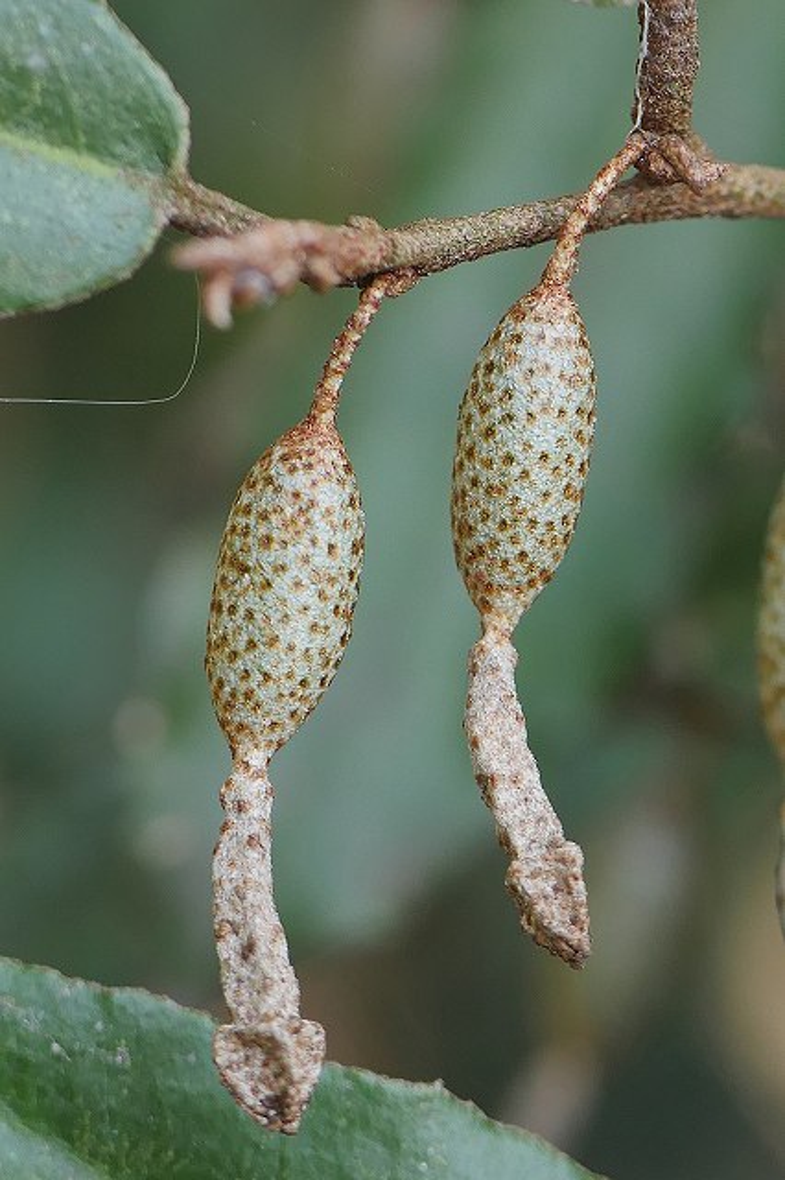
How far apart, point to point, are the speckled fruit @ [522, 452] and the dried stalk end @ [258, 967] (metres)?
about 0.025 metres
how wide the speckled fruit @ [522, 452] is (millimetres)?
about 6 millimetres
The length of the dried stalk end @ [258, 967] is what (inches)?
about 0.6 inches
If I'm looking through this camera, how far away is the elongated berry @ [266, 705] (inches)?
about 4.4 inches
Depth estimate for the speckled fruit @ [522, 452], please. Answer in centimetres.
about 11.3 centimetres
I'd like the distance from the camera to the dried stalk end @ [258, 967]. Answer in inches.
about 4.2 inches
